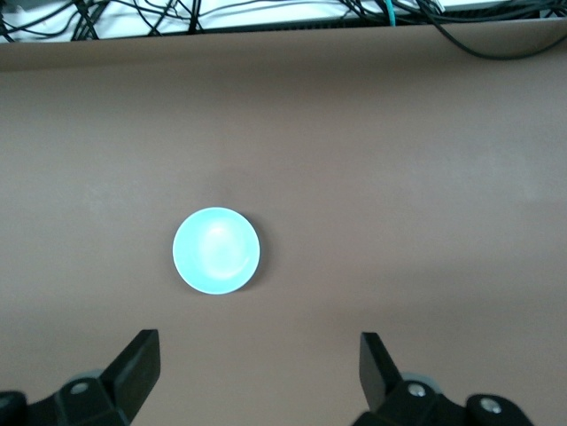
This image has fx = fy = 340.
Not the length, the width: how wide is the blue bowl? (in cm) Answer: roughly 12.4 centimeters
